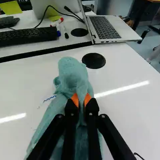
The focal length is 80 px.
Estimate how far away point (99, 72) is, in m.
0.269
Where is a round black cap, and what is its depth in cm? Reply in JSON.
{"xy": [94, 60], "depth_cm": 30.2}
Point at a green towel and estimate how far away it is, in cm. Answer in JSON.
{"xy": [73, 74], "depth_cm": 15.3}
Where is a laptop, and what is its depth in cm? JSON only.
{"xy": [106, 28], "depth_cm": 40.9}
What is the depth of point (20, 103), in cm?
21.0
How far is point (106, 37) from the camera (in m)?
0.358
